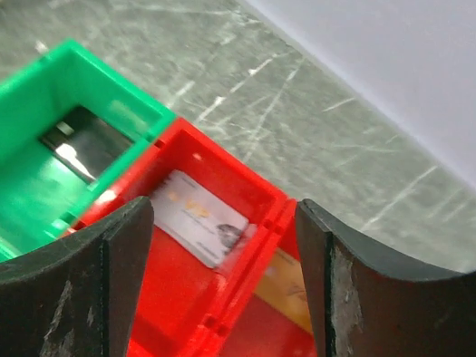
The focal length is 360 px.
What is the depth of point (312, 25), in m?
0.511
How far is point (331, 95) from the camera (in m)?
0.501
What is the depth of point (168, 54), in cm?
44.3
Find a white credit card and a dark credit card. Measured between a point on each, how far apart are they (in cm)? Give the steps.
White credit card: pixel (197, 218), depth ≈ 34.2 cm
Dark credit card: pixel (82, 139), depth ≈ 35.4 cm
Offset across the image ≈ 13.9 cm
Depth offset = 35.4 - 34.2 = 1.2 cm
Total distance = √(offset across the image² + depth offset²) = √(13.9² + 1.2²) = 14.0 cm
